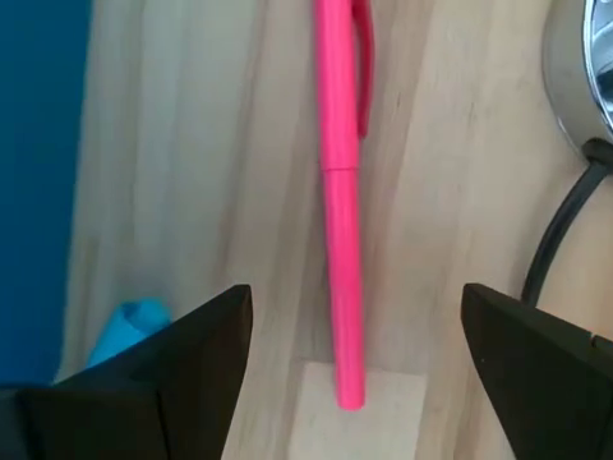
Now find how far point (415, 302) is from the pink marker seen at (340, 243). I need it in cm. Number only.
3.3
Now find how far point (294, 394) is from point (262, 26). I need it in cm. Number only.
11.7
Now find how far point (457, 101) is from point (451, 175). I need it in cm. Number only.
2.3
Now find how far point (437, 164) is from point (42, 83). I need it in cm. Number only.
11.1
How far off is point (437, 164) from whoever took this picture? I need it in cm. Number only.
12.8
Say the depth of the pink marker seen at (340, 243). I need it in cm. Number only.
12.5
